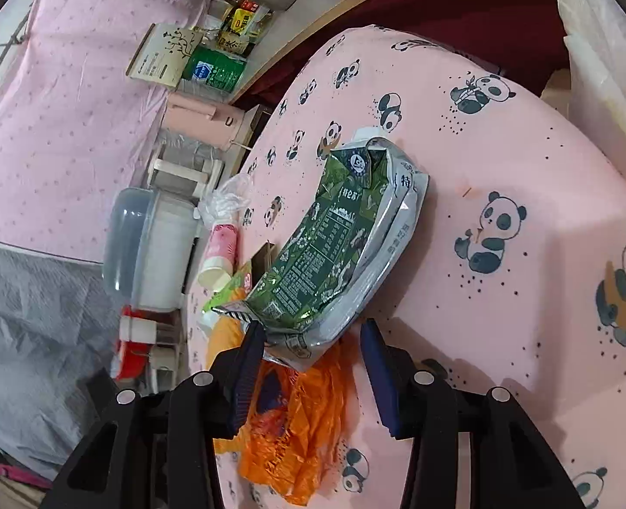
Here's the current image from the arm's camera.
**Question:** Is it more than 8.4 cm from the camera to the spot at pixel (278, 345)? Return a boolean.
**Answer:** true

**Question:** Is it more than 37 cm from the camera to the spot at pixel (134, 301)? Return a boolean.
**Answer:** true

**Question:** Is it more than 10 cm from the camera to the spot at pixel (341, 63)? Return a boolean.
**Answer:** true

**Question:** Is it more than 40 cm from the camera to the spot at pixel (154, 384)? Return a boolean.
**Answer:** true

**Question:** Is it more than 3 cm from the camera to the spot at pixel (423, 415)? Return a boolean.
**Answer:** true

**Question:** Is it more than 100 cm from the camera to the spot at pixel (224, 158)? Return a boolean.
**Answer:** false

